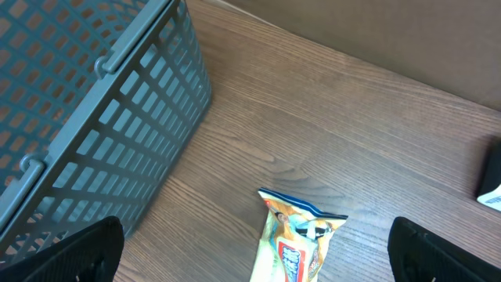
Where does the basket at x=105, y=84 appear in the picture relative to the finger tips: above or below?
Above.
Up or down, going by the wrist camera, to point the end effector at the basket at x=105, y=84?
Up.
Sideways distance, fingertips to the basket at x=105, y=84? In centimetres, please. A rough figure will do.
13 centimetres left.
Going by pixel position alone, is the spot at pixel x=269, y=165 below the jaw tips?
No.
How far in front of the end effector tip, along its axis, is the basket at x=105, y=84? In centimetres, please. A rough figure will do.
15 centimetres.
